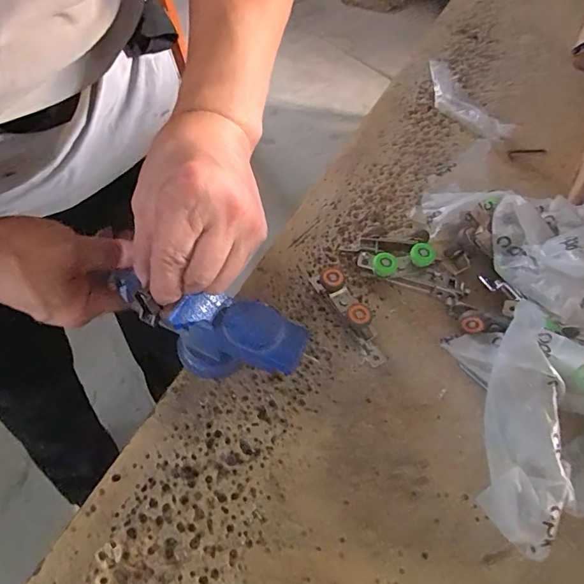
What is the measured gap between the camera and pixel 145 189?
27.1cm

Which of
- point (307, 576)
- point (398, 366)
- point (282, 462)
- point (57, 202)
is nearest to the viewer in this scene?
point (307, 576)

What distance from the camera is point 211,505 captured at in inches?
12.13

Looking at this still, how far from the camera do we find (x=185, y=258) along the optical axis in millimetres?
256

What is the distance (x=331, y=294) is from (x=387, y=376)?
8.5 cm

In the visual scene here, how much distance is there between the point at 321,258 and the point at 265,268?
57 mm

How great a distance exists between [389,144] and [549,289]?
26.9 centimetres

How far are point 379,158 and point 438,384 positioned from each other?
282 millimetres

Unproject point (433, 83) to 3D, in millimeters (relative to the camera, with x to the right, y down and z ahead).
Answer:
(195, -288, 605)

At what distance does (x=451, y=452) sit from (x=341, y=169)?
31.1 centimetres

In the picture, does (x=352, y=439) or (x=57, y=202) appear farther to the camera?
(x=57, y=202)

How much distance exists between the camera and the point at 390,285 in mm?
423

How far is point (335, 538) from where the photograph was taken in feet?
0.993

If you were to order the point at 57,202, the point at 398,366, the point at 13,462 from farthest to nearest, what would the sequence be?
1. the point at 13,462
2. the point at 57,202
3. the point at 398,366

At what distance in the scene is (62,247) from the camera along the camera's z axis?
12.24 inches

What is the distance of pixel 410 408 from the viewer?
357mm

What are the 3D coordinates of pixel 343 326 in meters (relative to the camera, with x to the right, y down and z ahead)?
(0.046, 0.031, 0.389)

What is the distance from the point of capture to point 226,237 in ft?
0.836

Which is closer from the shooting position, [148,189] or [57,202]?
[148,189]

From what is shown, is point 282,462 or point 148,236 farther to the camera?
point 282,462

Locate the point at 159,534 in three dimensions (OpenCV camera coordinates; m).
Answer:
(-0.091, 0.166, 0.299)

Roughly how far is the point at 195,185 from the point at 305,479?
0.223 meters

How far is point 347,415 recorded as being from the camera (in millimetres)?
350
